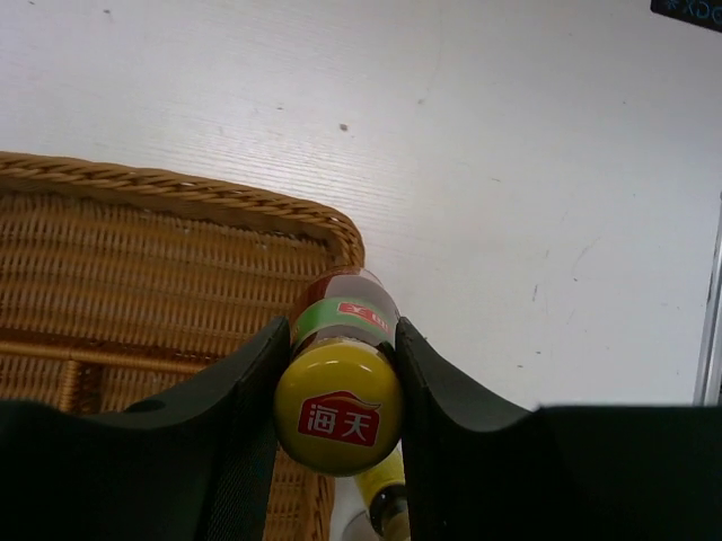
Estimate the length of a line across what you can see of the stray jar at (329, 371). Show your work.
Physical size ≈ 2.7 cm
Edges: (284, 371), (394, 371)
Size in the image = 394 - 284 = 110 px
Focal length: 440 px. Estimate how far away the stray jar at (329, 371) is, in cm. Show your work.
Depth = focal length × physical size / size in the image = 440 × 2.7 / 110 = 10.8 cm
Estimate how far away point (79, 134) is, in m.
0.346
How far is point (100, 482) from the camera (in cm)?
4.5
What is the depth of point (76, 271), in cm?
34.1
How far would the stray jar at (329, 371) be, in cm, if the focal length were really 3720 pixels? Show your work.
Depth = focal length × physical size / size in the image = 3720 × 2.7 / 110 = 91.3 cm
